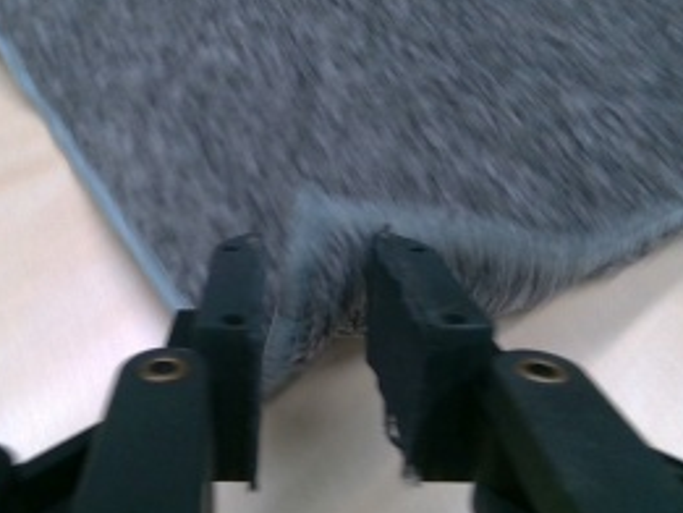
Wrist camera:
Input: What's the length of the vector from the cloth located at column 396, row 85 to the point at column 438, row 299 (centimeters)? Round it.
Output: roughly 13 cm
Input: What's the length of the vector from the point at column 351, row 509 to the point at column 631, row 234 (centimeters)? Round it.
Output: roughly 11 cm
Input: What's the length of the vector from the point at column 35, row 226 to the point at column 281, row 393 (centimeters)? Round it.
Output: roughly 9 cm
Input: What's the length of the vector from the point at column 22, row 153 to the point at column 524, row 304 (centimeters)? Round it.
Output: roughly 16 cm
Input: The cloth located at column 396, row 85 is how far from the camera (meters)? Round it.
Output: roughly 0.20 m
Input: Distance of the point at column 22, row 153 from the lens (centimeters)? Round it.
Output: roughly 18 cm
